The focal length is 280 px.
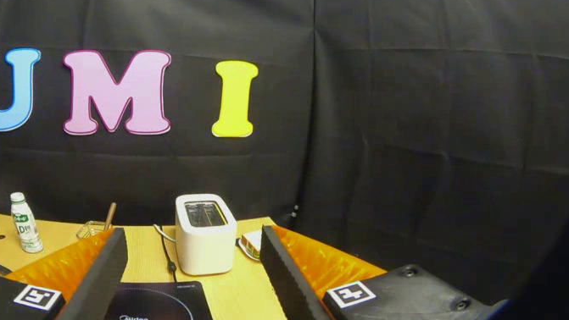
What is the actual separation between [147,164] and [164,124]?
178mm

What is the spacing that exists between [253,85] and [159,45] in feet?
1.286

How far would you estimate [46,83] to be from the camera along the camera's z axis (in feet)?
1.925

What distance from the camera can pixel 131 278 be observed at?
0.535 metres

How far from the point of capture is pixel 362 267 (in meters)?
0.111

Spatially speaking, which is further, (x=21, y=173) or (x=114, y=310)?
(x=21, y=173)

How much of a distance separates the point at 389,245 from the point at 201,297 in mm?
733

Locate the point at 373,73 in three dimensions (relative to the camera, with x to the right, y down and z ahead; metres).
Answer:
(0.349, -0.334, 0.932)

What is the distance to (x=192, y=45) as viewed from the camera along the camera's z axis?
0.827m

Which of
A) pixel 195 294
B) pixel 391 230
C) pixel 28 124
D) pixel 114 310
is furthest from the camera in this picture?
pixel 391 230

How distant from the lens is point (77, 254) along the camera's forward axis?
9.6 centimetres

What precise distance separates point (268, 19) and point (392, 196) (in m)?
0.900

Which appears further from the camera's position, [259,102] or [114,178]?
[259,102]

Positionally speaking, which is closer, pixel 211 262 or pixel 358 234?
pixel 211 262

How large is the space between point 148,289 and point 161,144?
1.935 feet

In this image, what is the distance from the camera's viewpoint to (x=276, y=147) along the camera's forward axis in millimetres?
1126

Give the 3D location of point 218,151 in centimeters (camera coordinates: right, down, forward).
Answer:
(-24.5, -3.6, 99.3)

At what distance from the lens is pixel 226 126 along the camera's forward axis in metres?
0.979

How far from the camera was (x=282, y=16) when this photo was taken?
3.237ft

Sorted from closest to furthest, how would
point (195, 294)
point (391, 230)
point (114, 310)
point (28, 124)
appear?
point (114, 310) < point (195, 294) < point (28, 124) < point (391, 230)

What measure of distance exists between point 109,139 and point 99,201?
10.69 inches

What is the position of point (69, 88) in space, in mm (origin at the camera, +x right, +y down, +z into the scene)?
(-680, -243, 641)

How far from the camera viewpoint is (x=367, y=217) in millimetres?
1016
